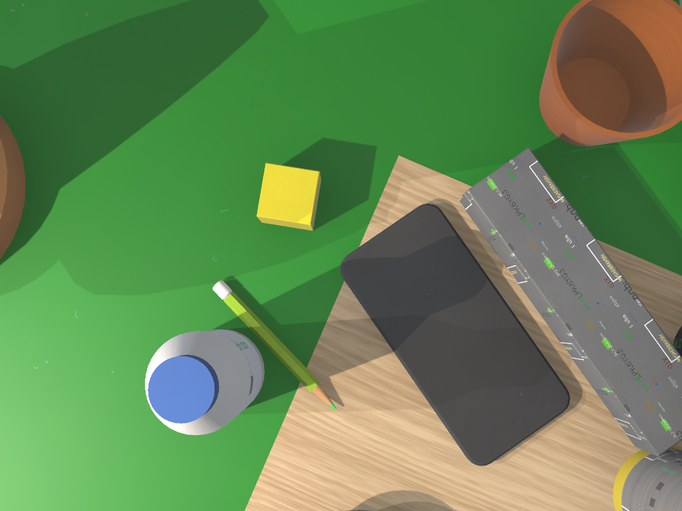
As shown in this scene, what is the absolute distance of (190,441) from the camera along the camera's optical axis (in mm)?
485

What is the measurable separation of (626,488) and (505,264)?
14.4 centimetres

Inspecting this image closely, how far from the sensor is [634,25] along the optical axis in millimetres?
454

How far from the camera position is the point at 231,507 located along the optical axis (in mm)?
482

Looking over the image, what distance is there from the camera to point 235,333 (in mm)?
472

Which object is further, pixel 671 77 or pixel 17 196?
pixel 17 196

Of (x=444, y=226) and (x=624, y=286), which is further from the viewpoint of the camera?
(x=444, y=226)

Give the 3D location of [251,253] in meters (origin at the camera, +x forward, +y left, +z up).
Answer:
(0.493, 0.054, 0.001)

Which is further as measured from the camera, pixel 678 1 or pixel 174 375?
pixel 678 1

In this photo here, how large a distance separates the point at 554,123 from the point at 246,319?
0.21 meters

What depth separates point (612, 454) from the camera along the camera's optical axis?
48.3 centimetres

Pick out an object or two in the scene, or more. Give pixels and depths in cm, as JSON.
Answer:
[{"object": "cup", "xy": [614, 72], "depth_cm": 49.7}, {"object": "box", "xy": [582, 299], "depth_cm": 45.3}]

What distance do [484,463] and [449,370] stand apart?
5.7 cm

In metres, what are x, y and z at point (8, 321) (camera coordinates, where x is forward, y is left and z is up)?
(0.490, 0.201, -0.040)

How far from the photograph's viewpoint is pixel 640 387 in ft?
1.47

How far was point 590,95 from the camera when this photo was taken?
0.50m

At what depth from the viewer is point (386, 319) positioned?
1.579ft

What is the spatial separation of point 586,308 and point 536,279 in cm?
3.2
